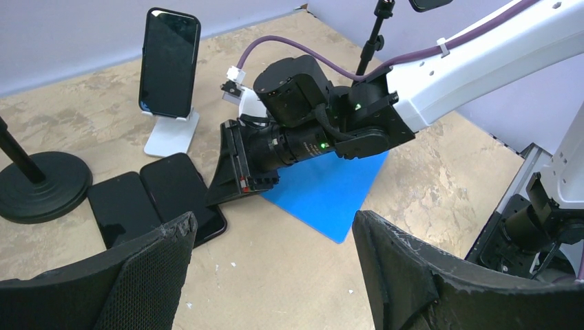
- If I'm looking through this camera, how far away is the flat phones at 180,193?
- 43.3cm.
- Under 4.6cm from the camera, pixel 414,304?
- No.
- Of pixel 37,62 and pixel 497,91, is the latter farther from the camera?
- Yes.
